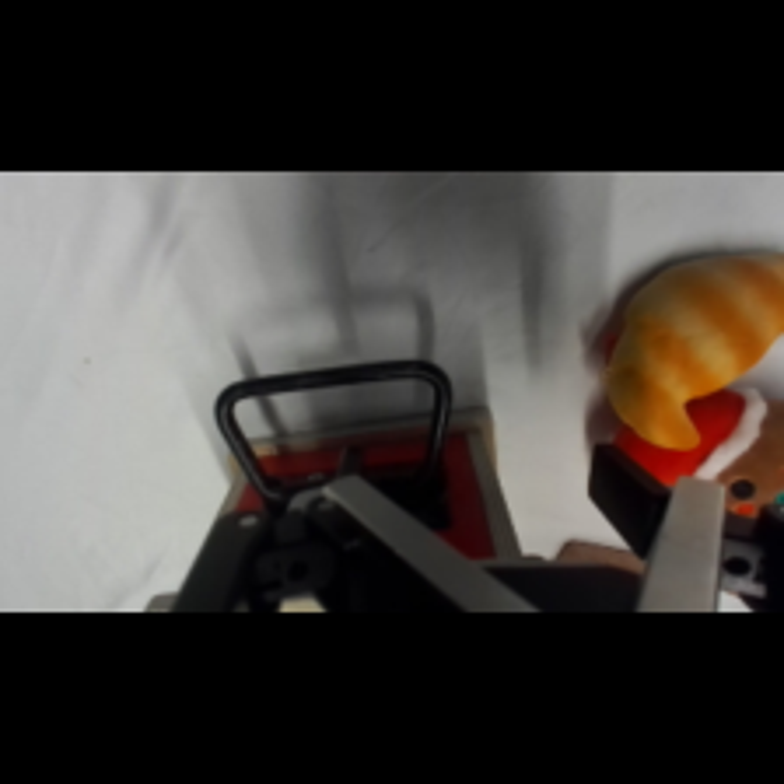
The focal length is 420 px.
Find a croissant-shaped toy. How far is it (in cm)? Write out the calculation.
Location: (698, 327)
Edge pixels: (627, 420), (754, 257)
Apparent size = √((754 - 627)² + (420 - 257)²) = 207 px
Real size ≈ 8.9 cm
Distance from the camera = focal length × real size / apparent size = 420 × 8.9 / 207 = 18.1 cm
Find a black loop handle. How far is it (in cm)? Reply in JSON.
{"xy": [439, 383], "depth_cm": 17.6}
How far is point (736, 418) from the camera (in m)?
0.20
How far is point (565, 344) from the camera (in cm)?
22.3
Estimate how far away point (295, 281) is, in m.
0.21
